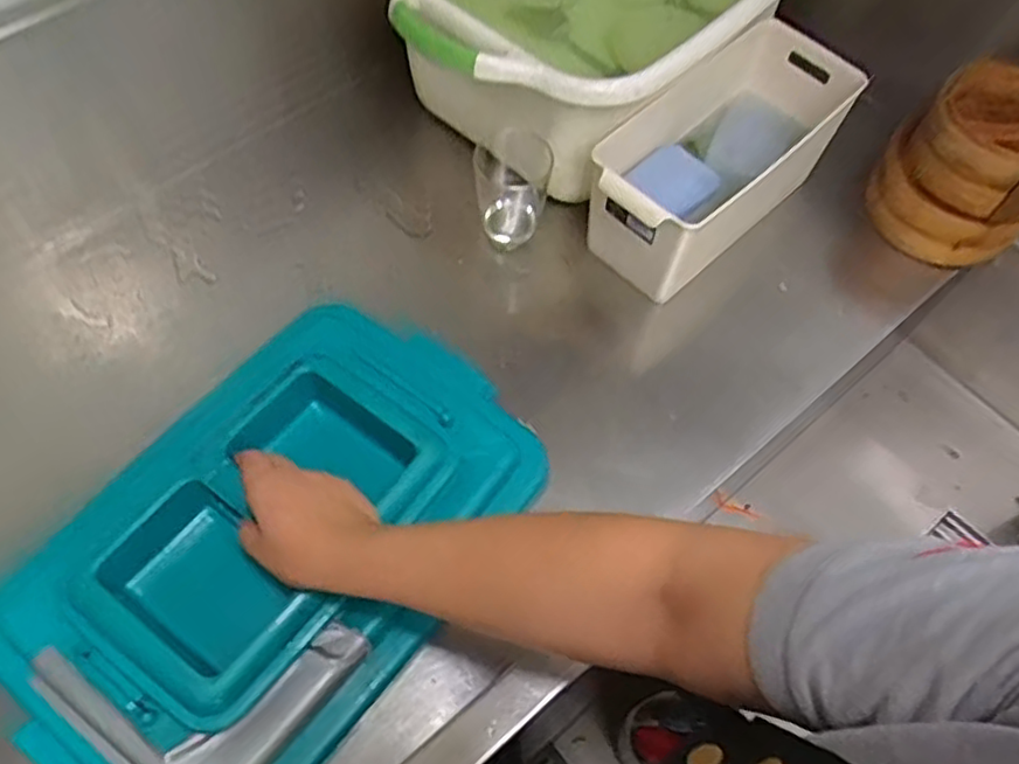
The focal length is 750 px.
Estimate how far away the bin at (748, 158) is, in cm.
75.3
